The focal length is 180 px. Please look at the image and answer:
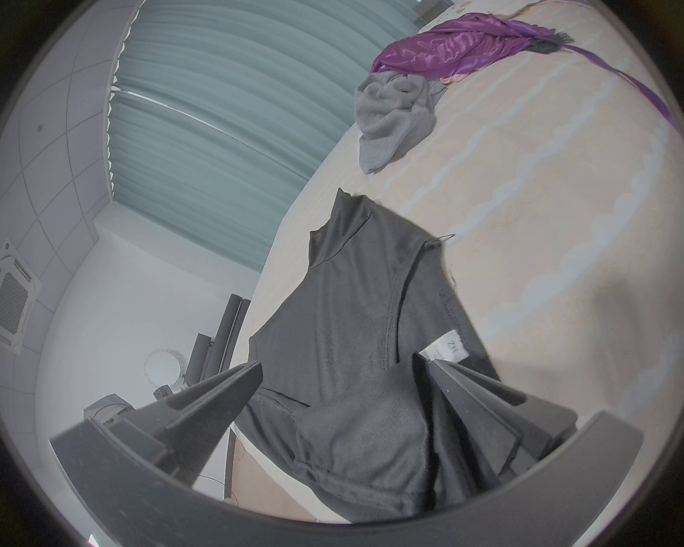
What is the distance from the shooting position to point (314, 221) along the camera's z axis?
1.704ft

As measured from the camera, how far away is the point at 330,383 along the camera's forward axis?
176mm

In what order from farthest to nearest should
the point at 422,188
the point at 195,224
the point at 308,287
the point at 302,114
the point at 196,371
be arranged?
the point at 195,224 → the point at 196,371 → the point at 302,114 → the point at 308,287 → the point at 422,188

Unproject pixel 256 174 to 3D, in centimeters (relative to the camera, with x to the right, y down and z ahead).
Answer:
(-80.6, -93.2, 152.2)

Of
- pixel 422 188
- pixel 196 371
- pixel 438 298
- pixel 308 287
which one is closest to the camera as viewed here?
pixel 438 298

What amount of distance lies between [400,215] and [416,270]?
0.280ft

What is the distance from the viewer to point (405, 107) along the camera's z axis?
220 mm

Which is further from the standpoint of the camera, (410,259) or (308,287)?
(308,287)

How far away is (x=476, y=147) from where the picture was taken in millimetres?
139

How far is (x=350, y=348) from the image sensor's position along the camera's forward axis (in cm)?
17.6

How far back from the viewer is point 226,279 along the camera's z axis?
2.219 m

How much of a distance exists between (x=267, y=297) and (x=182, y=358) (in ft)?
6.847

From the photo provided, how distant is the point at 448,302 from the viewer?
118 mm

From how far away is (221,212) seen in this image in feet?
6.041

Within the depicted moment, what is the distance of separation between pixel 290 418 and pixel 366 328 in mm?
165

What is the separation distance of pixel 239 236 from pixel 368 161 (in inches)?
90.19

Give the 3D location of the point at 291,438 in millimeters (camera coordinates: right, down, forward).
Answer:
(-63, 207, 178)

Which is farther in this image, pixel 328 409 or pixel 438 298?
pixel 328 409

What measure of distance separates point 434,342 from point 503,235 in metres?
0.088

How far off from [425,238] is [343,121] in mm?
1528

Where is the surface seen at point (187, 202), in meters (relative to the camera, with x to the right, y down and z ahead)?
(-1.782, -0.817, 1.670)

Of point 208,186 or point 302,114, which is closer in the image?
point 302,114

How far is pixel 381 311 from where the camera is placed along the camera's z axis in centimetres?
16.4
